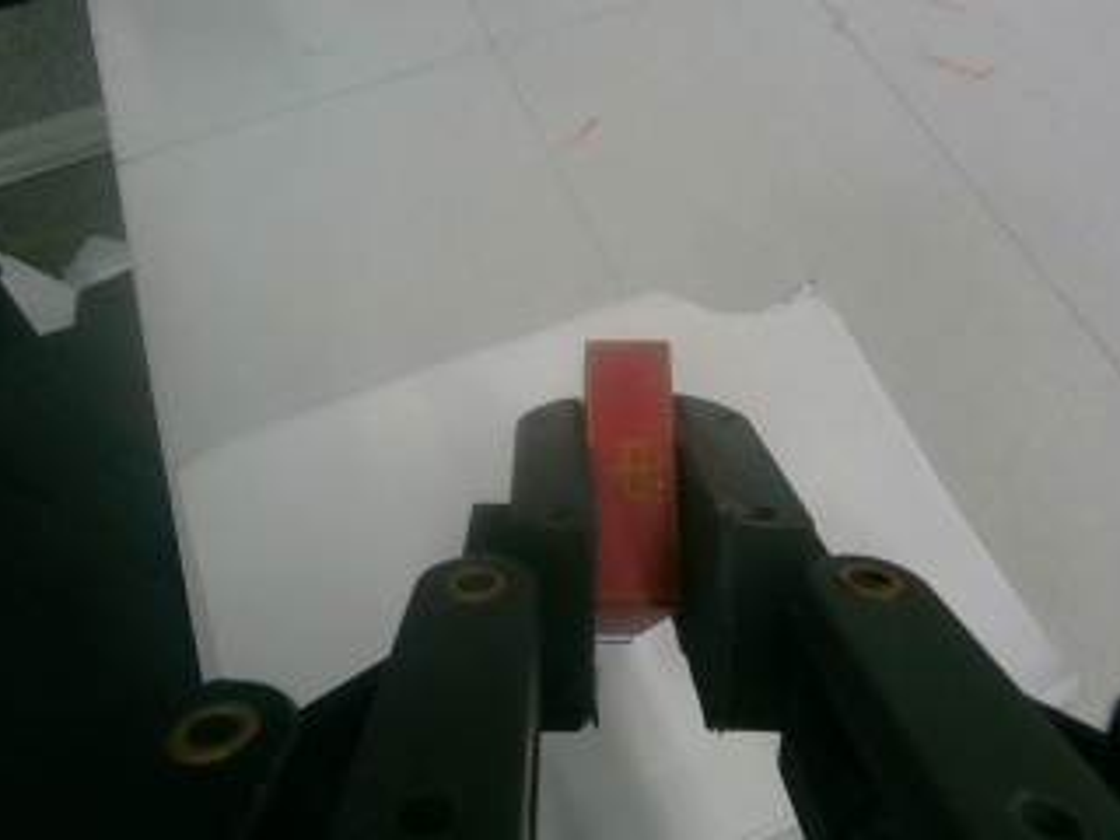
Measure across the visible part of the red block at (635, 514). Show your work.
Real span ≈ 3.8 cm
Opposite edges: (626, 346), (642, 632)
Span in the image = √((642 - 626)² + (632 - 346)²) = 286 px
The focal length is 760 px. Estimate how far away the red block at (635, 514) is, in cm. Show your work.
Distance from the camera = focal length × real span / span in the image = 760 × 3.8 / 286 = 10.1 cm
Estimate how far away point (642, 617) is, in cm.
9.2
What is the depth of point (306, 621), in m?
0.146
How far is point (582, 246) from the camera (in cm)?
18.1
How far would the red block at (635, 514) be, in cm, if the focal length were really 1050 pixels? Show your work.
Distance from the camera = focal length × real span / span in the image = 1050 × 3.8 / 286 = 14.0 cm
